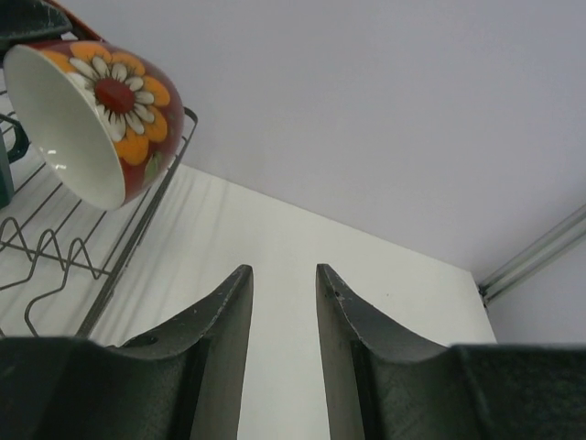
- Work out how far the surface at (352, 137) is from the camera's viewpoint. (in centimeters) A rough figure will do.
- 51 cm.
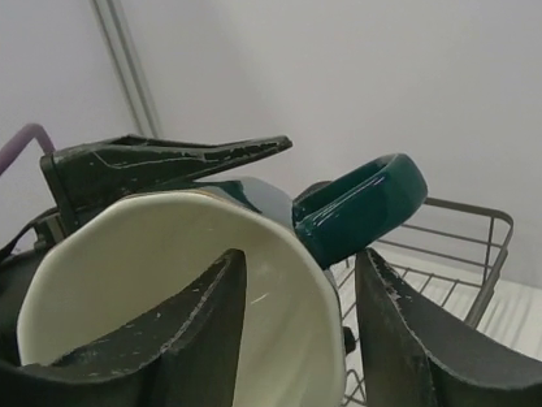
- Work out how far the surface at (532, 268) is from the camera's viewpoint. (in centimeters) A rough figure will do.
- 55 cm.
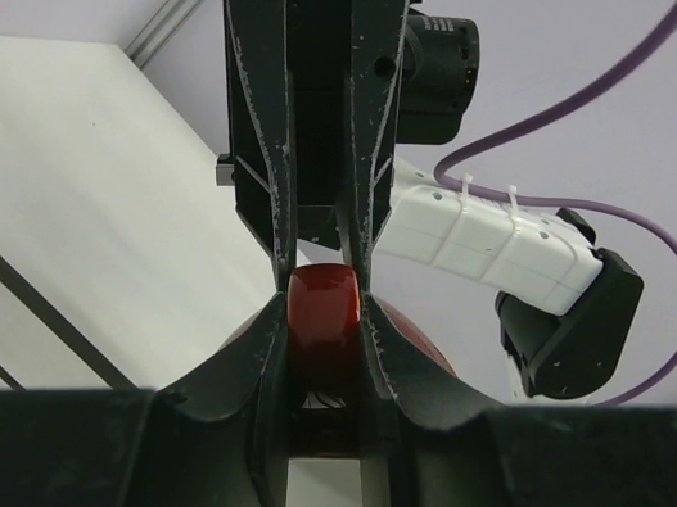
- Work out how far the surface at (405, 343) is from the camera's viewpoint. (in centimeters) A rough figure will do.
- 10 cm.
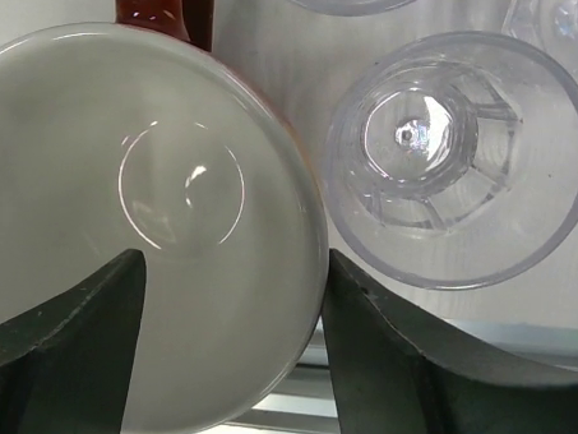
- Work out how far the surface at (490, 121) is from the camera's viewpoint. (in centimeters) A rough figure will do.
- 18 cm.
